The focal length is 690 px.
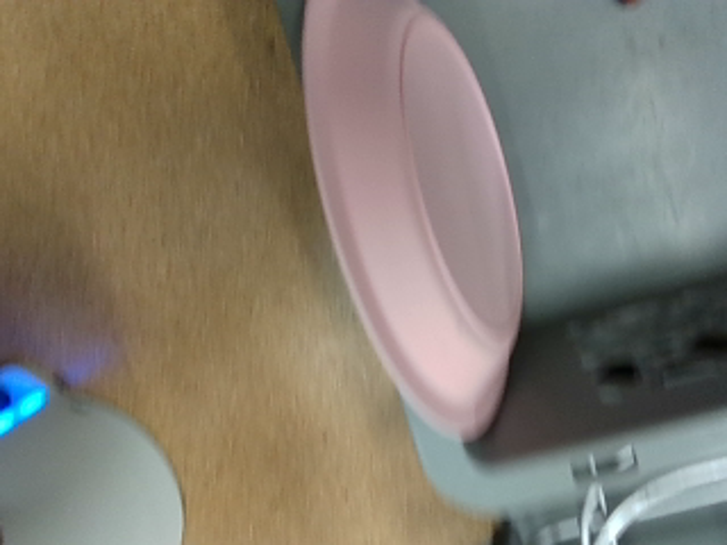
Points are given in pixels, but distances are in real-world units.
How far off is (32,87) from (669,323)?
0.346m

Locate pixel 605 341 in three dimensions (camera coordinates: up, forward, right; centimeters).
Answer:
(-3.0, 29.6, 9.8)

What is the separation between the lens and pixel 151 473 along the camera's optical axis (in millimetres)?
408

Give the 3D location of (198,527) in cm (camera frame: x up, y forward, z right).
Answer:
(-15.6, 42.6, -10.7)

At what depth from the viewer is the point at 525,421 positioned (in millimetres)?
252

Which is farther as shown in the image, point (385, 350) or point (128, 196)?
point (128, 196)

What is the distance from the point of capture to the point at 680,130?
0.311 metres

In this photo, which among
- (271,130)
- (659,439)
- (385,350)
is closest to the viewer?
(385,350)

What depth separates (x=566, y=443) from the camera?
23.0cm

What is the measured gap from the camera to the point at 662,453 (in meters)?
0.221

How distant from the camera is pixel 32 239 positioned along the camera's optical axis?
0.402m

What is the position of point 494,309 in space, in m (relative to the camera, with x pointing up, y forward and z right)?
(-0.013, 0.238, 0.041)

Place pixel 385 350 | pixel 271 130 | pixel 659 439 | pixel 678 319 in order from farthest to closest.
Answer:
1. pixel 271 130
2. pixel 678 319
3. pixel 659 439
4. pixel 385 350

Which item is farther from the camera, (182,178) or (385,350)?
(182,178)

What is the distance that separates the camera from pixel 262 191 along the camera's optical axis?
38.3cm

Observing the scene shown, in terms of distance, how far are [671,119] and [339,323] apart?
0.651 feet

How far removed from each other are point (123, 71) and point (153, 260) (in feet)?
0.340

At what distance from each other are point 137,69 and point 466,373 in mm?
262

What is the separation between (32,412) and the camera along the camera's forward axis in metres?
0.396

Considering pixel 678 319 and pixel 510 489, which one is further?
pixel 678 319

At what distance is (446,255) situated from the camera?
20.5cm

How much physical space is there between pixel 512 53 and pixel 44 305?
29.7cm

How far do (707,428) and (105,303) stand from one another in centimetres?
32.2
